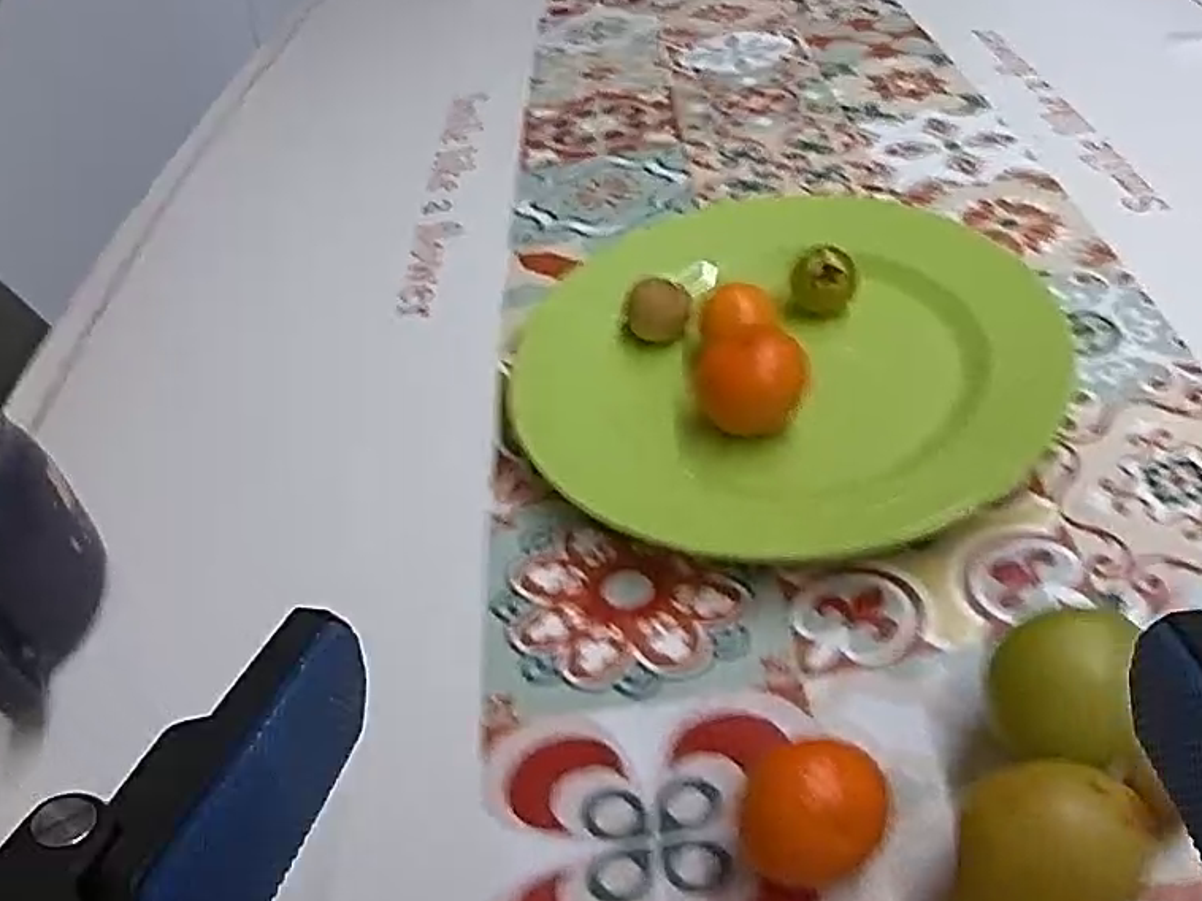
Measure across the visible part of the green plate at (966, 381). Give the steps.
True size ≈ 21.7 cm
Edges: (501, 386), (1075, 376)
Size in the image = √((1075 - 501)² + (386 - 376)²) = 574 px
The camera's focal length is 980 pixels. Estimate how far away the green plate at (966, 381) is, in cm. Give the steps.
Distance from the camera = focal length · true size / size in the image = 980 · 21.7 / 574 = 37.0 cm
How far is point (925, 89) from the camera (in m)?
0.605
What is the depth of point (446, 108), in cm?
64.8
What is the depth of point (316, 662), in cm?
9.8
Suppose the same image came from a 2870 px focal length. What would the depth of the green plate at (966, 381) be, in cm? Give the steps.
Distance from the camera = focal length · true size / size in the image = 2870 · 21.7 / 574 = 108.5 cm
